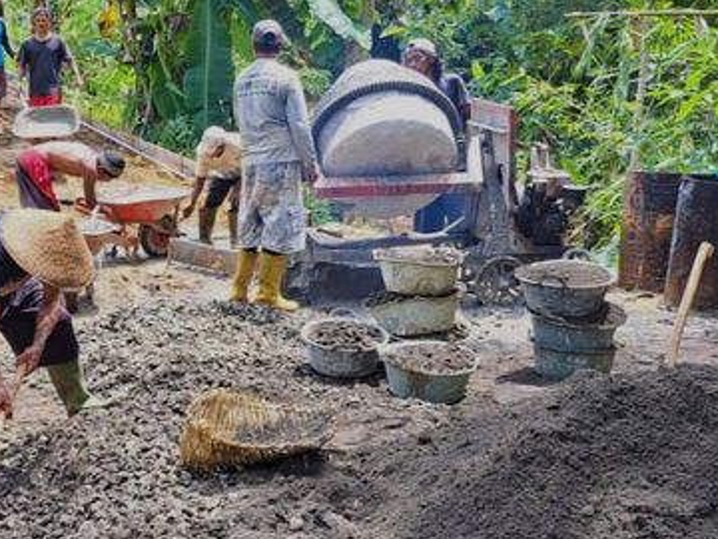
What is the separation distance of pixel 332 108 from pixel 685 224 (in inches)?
102

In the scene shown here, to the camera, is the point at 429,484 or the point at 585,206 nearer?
the point at 429,484

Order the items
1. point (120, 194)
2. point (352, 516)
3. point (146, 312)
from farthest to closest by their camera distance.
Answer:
point (120, 194), point (146, 312), point (352, 516)

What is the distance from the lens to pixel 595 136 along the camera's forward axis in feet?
36.7

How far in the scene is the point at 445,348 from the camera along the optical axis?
629 cm

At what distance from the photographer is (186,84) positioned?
46.0ft

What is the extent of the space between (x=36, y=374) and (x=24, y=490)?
1762 millimetres

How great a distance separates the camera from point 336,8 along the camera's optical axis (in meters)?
13.2

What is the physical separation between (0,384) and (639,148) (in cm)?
686

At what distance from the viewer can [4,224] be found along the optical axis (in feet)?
15.2

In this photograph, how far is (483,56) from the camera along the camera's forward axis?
58.7ft

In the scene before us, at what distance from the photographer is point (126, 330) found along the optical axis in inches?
284

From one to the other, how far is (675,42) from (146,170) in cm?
577

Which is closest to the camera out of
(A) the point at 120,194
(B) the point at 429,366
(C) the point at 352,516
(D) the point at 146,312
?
(C) the point at 352,516

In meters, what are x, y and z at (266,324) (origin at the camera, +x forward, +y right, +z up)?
(7.41, -0.61, -0.36)

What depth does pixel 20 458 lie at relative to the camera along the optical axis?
5.33 meters

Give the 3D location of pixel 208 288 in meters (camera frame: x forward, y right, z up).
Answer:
(8.97, -1.19, -0.15)

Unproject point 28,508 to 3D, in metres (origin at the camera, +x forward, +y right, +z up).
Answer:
(4.88, -1.43, -1.04)

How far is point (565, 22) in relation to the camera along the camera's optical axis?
1552cm

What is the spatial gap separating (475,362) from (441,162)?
2.22 meters

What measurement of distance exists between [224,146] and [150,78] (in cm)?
592
